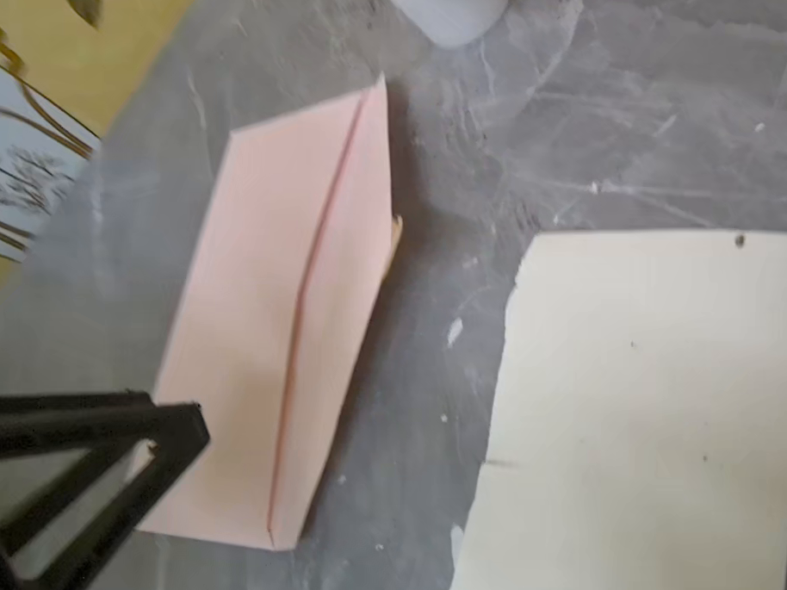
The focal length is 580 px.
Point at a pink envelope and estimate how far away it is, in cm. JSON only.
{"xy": [300, 230], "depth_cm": 30.4}
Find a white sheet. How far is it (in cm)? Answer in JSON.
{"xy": [627, 531], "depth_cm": 18.0}
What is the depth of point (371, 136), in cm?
30.1
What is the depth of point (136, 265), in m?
0.37
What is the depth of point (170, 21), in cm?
48.8
